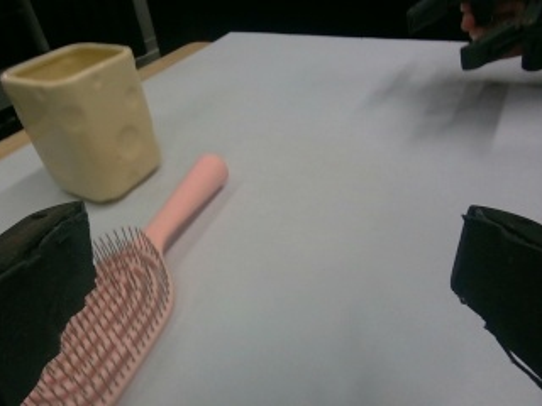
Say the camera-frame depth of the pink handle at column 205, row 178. About 29.5 centimeters.
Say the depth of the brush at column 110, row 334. About 21.3 centimeters.
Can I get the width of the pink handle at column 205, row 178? About 2.3 centimeters.
